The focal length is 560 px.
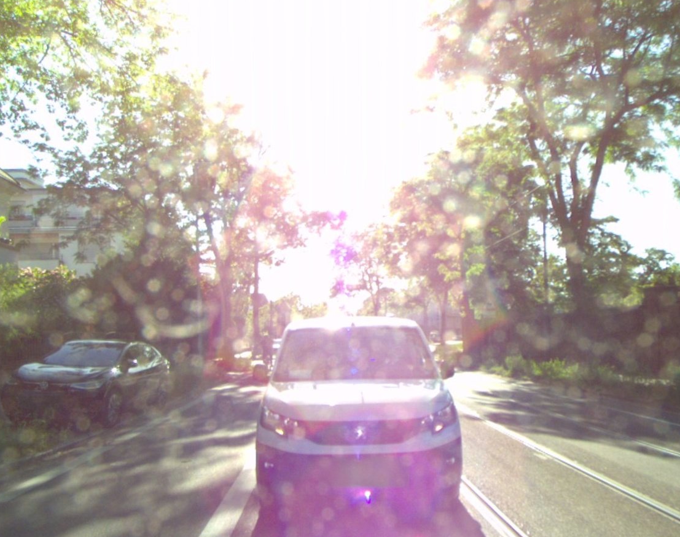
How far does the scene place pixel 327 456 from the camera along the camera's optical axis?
13.5 feet

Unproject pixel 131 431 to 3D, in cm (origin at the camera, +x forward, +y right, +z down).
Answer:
(1070, -409, 319)

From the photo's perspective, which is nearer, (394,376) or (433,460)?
(433,460)

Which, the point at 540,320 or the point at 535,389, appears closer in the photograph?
the point at 535,389

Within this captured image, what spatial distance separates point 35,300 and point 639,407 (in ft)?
68.5

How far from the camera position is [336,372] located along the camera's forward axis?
6.59 meters

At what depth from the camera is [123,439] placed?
977 cm

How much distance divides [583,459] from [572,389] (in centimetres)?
853

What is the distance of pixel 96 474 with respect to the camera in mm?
7128

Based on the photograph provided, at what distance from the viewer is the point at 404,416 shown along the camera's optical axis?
4363 millimetres

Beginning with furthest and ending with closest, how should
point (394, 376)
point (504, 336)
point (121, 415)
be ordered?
point (504, 336) → point (121, 415) → point (394, 376)

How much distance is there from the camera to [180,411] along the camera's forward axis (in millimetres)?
13165

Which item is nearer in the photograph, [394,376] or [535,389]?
[394,376]

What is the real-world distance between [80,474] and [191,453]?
5.19 ft

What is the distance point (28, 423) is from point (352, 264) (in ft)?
229

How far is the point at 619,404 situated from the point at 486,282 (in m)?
30.1

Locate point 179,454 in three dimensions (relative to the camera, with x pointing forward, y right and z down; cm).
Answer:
(816, -241, 280)

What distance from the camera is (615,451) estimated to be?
755 centimetres

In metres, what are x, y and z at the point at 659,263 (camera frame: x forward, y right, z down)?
(75.64, 43.38, -0.39)

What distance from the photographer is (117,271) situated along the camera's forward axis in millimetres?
28218

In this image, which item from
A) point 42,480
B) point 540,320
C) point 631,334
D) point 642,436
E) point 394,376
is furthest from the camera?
point 540,320

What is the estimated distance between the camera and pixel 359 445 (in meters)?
4.10

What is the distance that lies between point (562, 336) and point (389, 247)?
27.1 meters
